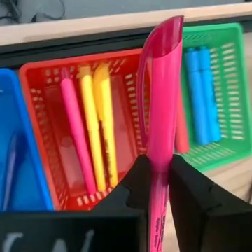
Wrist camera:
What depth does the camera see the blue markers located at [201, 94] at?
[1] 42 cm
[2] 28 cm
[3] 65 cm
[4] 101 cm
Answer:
2
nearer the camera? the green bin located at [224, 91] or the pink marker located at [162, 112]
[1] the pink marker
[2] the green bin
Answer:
1
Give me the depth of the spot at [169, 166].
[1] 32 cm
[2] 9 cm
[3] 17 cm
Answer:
2
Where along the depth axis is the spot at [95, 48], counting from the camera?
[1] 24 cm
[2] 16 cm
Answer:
1
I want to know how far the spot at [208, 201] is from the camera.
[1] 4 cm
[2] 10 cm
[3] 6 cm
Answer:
3
